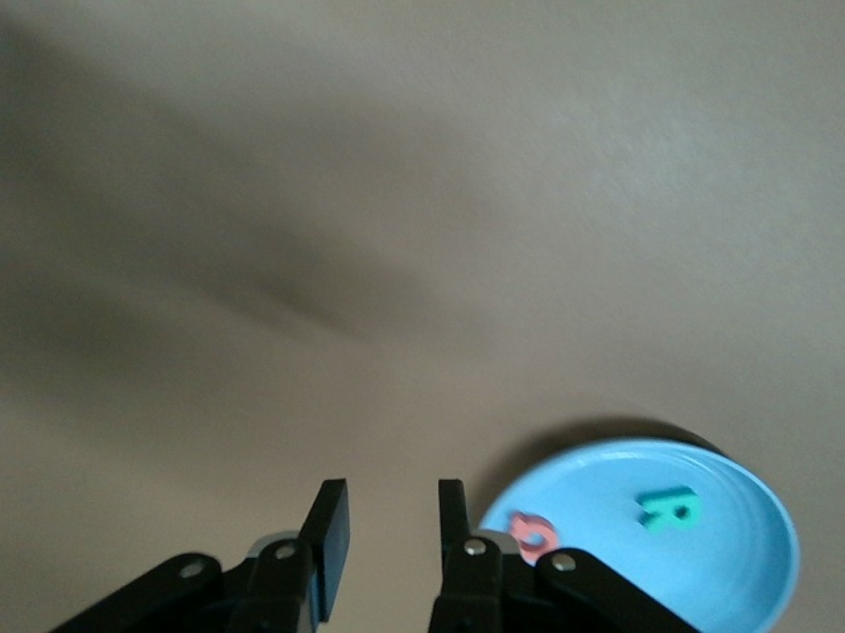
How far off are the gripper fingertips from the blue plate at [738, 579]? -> ~29.6 cm
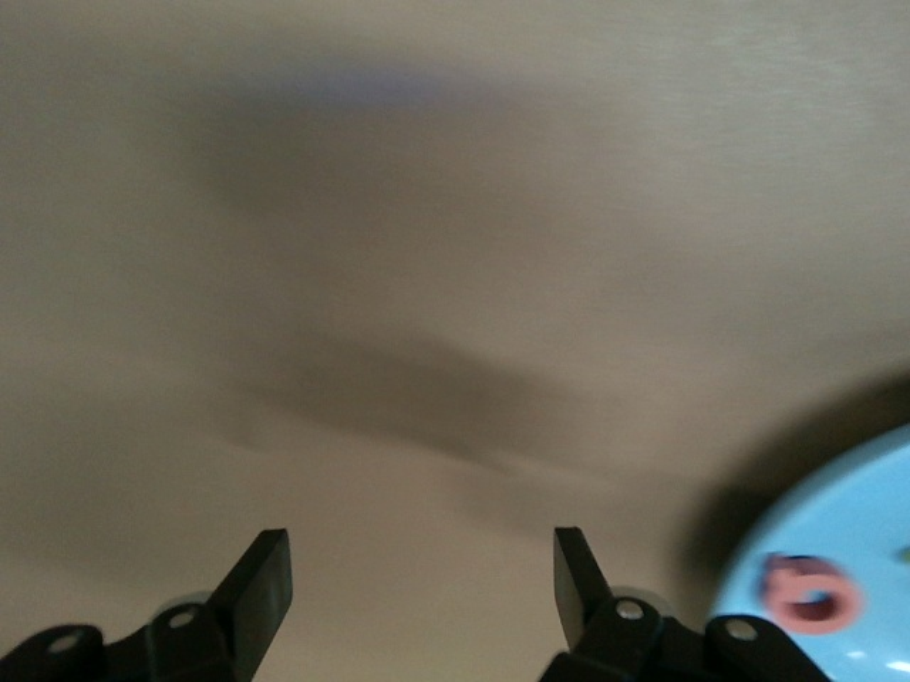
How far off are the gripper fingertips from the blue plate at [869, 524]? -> ~15.7 cm
